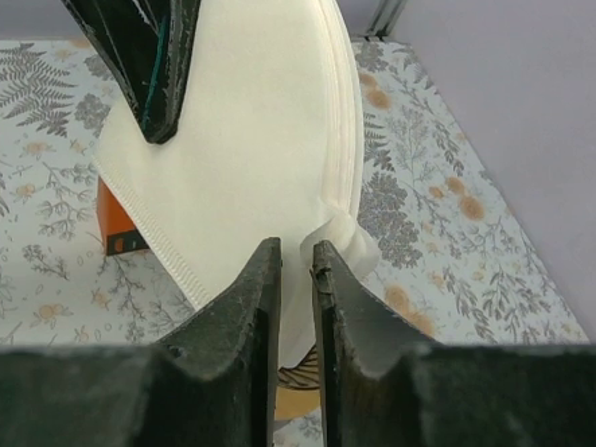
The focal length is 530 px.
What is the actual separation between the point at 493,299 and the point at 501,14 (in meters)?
0.394

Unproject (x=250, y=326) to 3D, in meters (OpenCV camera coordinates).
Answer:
(-0.008, 0.017, 0.089)

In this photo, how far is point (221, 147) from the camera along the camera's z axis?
17.2 centimetres

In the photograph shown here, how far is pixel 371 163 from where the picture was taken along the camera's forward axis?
72.3cm

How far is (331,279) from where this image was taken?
0.114 meters

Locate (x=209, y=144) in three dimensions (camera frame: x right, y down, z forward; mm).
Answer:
(-30, -26, 175)

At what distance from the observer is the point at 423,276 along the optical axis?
64.7 cm

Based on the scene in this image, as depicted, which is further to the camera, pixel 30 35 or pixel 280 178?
pixel 30 35

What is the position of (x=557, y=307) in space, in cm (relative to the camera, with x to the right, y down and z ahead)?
(33.9, 10.9, 68.8)

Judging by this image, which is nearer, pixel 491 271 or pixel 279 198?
pixel 279 198

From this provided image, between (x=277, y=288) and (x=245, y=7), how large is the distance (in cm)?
9.6

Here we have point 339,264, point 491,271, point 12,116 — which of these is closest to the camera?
point 339,264

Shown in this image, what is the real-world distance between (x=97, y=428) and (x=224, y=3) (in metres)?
0.163

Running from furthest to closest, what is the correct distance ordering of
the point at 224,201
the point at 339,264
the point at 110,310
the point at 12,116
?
1. the point at 12,116
2. the point at 110,310
3. the point at 224,201
4. the point at 339,264

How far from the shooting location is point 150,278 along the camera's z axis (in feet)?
1.779

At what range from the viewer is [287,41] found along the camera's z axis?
0.517ft

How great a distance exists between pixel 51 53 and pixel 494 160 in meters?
0.629

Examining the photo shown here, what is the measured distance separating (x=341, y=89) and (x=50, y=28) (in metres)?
0.705

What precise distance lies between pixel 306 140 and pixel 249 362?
9.2 centimetres

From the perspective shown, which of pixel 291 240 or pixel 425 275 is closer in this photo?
pixel 291 240

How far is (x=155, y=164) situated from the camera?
19.0cm

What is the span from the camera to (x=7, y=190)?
0.543 m

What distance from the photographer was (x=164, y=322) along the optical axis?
524 millimetres
